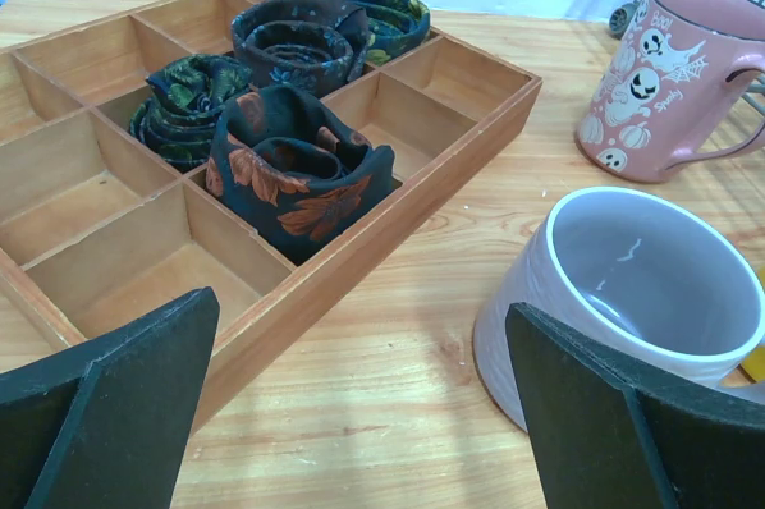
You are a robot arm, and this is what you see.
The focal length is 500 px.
Q: In the picture, is moving to the pink cup from the centre a move away from or towards the right edge?
A: Towards
Q: Are both of these false from the camera's view: 'the pink cup is left of the gripper' and 'the gripper is right of the pink cup'?
A: Yes
